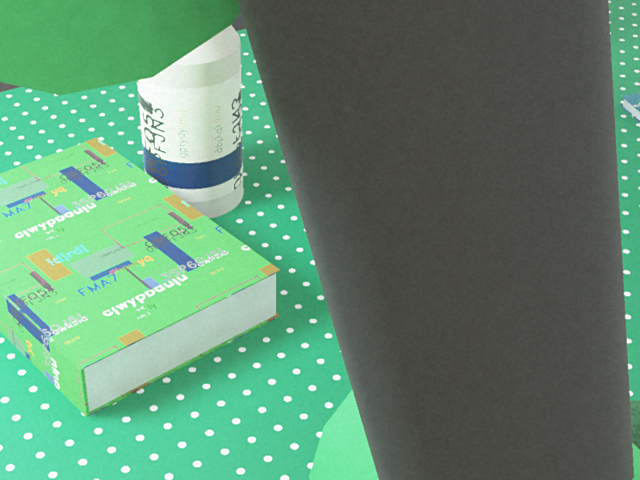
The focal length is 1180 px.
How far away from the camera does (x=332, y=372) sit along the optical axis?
68.3 centimetres

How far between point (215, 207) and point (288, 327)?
130 mm

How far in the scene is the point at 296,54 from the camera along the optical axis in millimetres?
246

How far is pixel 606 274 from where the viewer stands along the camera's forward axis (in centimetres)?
29.9

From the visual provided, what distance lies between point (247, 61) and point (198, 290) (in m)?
0.368

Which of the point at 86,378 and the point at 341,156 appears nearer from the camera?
the point at 341,156

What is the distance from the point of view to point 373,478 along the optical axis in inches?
15.81

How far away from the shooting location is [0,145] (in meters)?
0.884

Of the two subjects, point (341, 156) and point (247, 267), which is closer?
point (341, 156)

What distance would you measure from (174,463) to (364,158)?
40.0 cm

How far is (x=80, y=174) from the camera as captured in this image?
78.6 cm

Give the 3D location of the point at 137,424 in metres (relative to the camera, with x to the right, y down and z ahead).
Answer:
(-0.100, 0.101, 0.645)

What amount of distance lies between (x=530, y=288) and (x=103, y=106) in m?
0.703

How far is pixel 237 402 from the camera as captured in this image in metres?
0.661

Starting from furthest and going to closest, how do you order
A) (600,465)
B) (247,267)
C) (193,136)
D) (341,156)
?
1. (193,136)
2. (247,267)
3. (600,465)
4. (341,156)

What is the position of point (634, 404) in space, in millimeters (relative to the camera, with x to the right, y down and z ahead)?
(168, 88, 627)

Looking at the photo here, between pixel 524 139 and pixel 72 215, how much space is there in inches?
21.04

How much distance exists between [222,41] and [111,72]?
468mm

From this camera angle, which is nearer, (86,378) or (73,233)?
(86,378)

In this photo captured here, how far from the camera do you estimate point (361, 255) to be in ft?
0.921

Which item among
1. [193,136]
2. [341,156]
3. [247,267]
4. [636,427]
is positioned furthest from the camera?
[193,136]

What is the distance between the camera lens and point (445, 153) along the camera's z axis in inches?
9.81

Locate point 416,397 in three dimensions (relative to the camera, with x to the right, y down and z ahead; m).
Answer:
(0.025, 0.041, 0.309)
